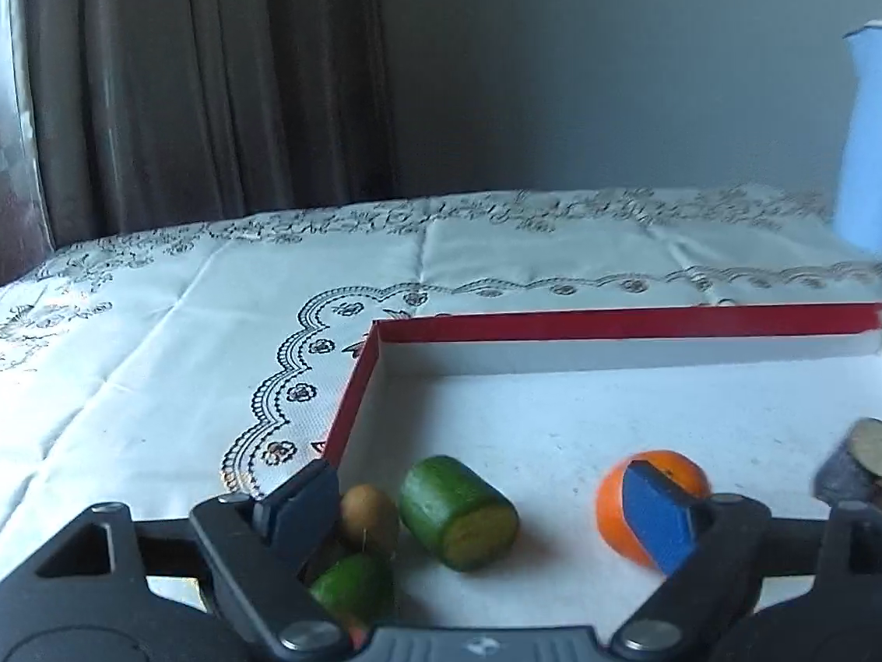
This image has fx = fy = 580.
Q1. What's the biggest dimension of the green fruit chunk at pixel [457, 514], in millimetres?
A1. approximately 46 millimetres

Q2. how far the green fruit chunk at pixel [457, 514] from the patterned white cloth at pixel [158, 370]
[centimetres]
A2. approximately 25.0 centimetres

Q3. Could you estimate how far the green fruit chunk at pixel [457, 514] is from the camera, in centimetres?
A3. approximately 19.2 centimetres

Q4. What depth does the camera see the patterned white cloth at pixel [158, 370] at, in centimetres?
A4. approximately 33.5 centimetres

